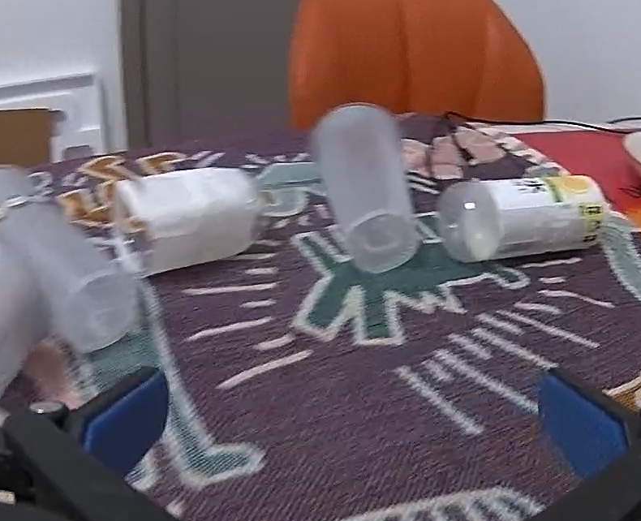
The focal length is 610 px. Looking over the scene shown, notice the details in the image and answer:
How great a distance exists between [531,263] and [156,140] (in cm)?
153.2

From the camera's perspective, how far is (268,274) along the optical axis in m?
0.433

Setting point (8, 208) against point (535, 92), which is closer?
point (8, 208)

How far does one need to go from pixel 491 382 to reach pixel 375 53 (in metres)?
0.700

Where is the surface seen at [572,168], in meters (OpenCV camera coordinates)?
(0.293, -0.106, 0.656)

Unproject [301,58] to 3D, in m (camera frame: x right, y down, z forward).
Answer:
(-0.029, -0.288, 0.833)

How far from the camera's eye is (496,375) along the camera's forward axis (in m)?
0.350

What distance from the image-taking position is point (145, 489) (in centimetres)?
27.2

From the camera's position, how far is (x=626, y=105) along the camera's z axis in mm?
1066

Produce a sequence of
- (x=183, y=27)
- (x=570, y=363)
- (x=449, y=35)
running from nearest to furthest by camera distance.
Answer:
(x=570, y=363) < (x=449, y=35) < (x=183, y=27)

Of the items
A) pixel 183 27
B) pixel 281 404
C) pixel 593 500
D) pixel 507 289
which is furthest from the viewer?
pixel 183 27

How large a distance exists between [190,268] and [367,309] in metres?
0.133

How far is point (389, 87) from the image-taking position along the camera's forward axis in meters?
0.948

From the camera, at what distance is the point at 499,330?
0.383 meters

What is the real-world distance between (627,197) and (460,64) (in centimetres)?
46.9

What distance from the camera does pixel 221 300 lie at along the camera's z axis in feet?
1.326

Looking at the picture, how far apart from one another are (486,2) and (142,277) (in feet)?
2.739

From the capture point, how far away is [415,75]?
38.19 inches

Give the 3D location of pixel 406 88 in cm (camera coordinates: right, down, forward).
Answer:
(14.1, -28.6, 97.0)

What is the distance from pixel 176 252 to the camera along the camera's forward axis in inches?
16.05

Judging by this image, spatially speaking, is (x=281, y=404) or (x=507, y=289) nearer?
(x=281, y=404)

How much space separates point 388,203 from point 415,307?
79 mm

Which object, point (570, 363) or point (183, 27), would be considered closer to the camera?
point (570, 363)
